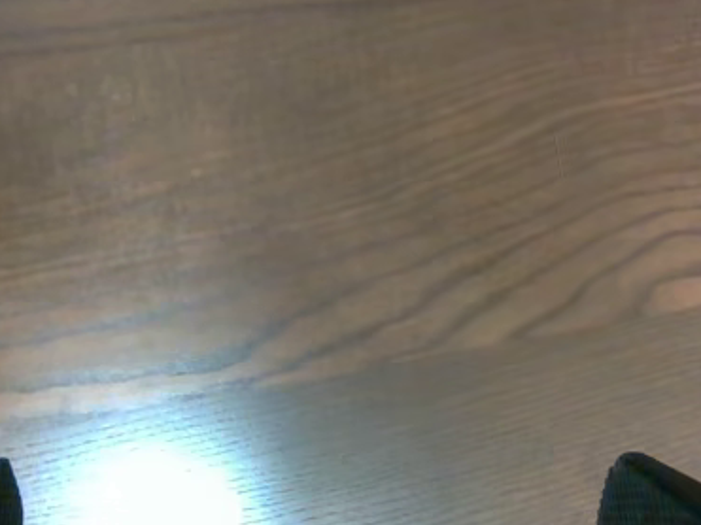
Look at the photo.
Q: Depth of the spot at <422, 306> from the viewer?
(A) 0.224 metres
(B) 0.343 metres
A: (B) 0.343 metres
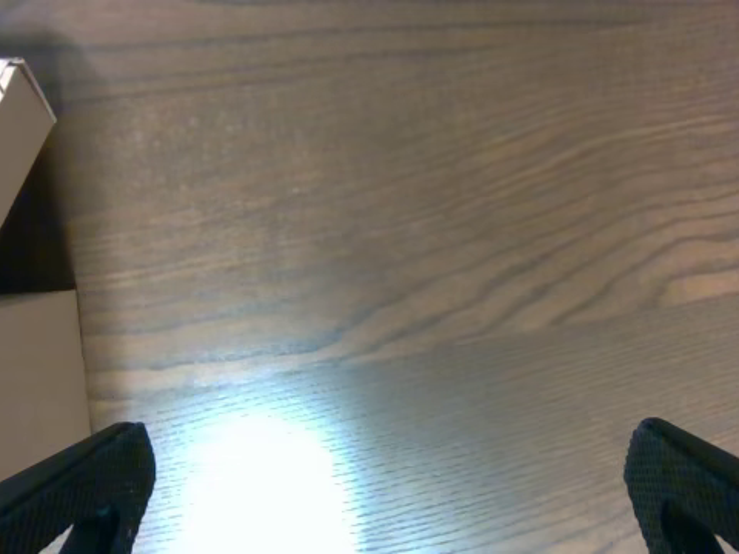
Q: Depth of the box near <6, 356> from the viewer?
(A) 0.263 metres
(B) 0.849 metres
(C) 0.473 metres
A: (A) 0.263 metres
